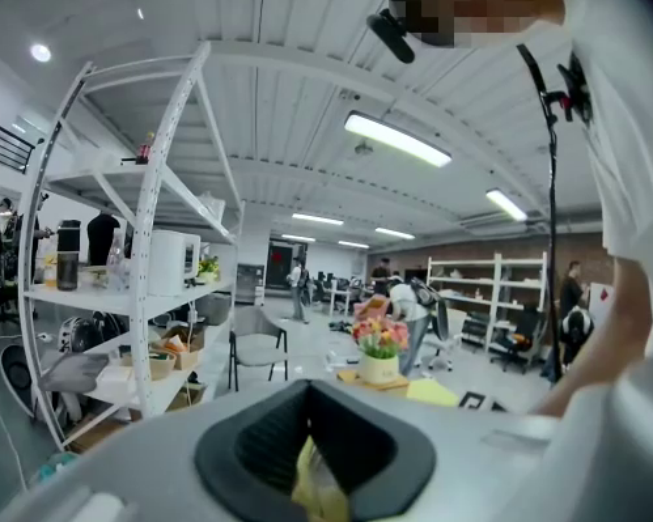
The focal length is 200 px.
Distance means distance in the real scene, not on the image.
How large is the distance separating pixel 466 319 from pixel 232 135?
221.59 inches

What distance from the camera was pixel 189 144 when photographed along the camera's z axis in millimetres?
936

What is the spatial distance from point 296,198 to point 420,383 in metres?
4.375

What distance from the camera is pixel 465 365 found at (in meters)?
2.654

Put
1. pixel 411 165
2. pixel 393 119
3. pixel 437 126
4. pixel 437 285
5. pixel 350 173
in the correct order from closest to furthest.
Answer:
pixel 437 126 < pixel 393 119 < pixel 411 165 < pixel 350 173 < pixel 437 285

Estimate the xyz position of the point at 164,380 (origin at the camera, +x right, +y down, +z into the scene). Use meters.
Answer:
(-0.673, 0.491, 0.571)

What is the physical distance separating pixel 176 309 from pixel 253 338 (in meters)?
1.868

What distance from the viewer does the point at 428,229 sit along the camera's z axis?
206.02 inches

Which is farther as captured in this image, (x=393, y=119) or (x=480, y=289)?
(x=480, y=289)

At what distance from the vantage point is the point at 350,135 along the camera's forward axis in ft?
7.593

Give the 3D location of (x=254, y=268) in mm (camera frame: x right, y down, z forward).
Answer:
(-1946, 192, 5124)

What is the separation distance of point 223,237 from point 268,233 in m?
3.693

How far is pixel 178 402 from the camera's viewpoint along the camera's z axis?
24.57 inches

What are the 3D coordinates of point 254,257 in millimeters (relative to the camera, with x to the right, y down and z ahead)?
(-1946, -132, 5144)

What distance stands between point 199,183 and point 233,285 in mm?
1233

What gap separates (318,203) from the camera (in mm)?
4699

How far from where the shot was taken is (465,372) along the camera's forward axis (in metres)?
2.422

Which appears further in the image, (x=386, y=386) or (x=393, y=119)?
(x=393, y=119)

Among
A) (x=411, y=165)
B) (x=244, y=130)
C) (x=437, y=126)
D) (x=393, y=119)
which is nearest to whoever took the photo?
(x=437, y=126)

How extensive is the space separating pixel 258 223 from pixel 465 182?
15.649 ft

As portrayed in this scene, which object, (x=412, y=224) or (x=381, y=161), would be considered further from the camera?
(x=412, y=224)

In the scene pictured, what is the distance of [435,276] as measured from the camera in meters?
5.046

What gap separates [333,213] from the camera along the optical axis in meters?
5.084
